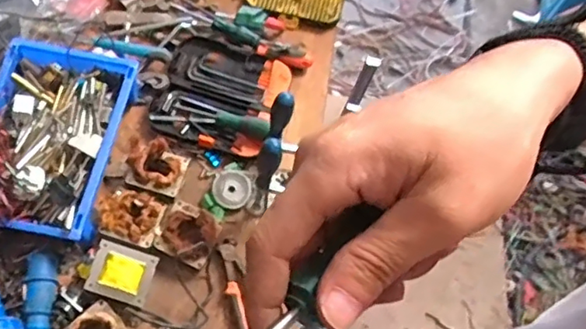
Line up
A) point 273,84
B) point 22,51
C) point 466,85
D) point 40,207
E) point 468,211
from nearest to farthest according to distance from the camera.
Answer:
point 468,211, point 466,85, point 40,207, point 22,51, point 273,84

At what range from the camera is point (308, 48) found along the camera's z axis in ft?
3.683

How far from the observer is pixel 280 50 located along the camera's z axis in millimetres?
1069

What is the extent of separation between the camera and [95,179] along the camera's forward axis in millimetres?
849

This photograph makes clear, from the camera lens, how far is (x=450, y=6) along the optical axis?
238.8cm

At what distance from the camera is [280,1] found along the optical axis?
45.45 inches

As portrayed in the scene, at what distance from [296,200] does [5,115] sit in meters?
0.783

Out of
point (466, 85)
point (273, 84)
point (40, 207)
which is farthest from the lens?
point (273, 84)

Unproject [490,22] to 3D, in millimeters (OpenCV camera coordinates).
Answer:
(731, -541, 2254)

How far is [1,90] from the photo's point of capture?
859 millimetres

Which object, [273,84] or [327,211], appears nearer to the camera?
[327,211]

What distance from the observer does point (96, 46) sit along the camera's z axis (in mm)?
1006

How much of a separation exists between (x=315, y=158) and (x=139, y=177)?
713mm

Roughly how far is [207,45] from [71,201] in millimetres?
418

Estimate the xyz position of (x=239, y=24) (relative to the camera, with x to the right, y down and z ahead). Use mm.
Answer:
(-103, -268, 1084)

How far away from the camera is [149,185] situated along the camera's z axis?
2.885ft

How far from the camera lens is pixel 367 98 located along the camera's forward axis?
6.571ft

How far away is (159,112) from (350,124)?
2.649ft

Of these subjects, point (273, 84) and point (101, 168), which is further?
point (273, 84)

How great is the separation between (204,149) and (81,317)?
1.106ft

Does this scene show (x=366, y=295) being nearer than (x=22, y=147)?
Yes

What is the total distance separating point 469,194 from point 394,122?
35 millimetres

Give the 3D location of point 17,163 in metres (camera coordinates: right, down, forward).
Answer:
(-0.420, -0.001, 0.835)
